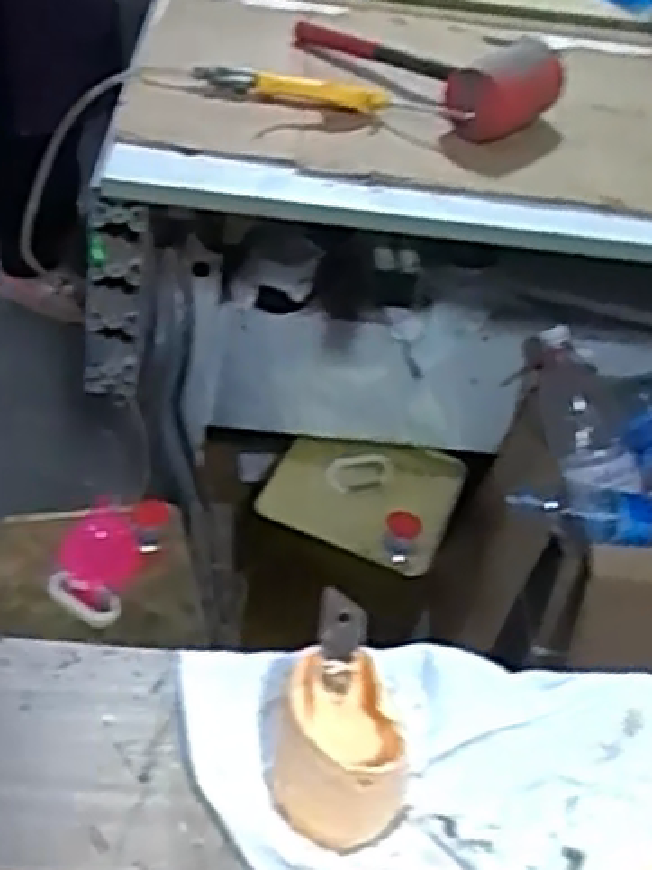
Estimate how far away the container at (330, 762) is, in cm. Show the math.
Opposite edges: (360, 649), (359, 849)
Physical span ≈ 8.3 cm
Span in pixels = √((360 - 359)² + (849 - 649)²) = 200 px
Focal length ≈ 1090 px
Distance = focal length × physical span / span in pixels = 1090 × 8.3 / 200 = 45.2 cm
